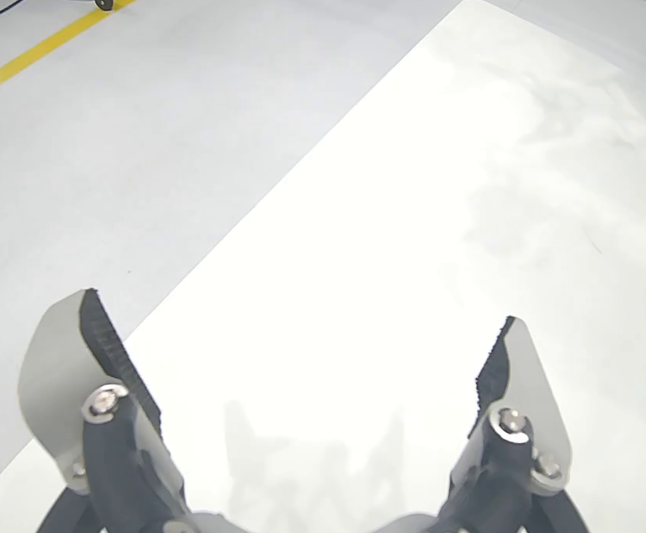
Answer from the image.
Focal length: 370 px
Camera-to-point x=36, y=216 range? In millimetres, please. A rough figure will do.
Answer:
~1065 millimeters.
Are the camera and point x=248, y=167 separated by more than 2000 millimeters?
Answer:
No.
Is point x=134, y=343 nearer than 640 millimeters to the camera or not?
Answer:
Yes.
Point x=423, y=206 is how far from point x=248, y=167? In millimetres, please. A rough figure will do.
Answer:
~938 millimeters.
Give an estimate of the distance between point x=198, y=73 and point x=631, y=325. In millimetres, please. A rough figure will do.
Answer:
~1549 millimeters.
